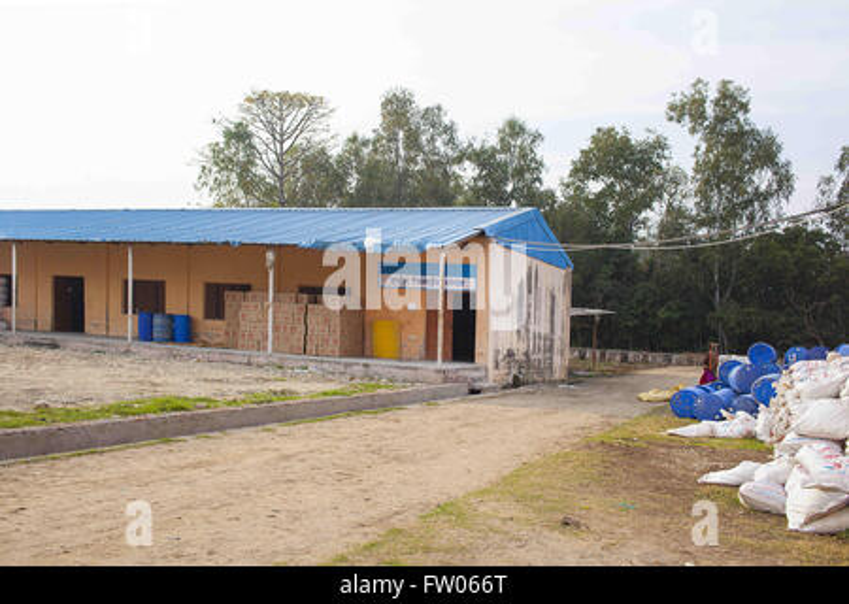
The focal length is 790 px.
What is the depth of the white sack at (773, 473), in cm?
730.3
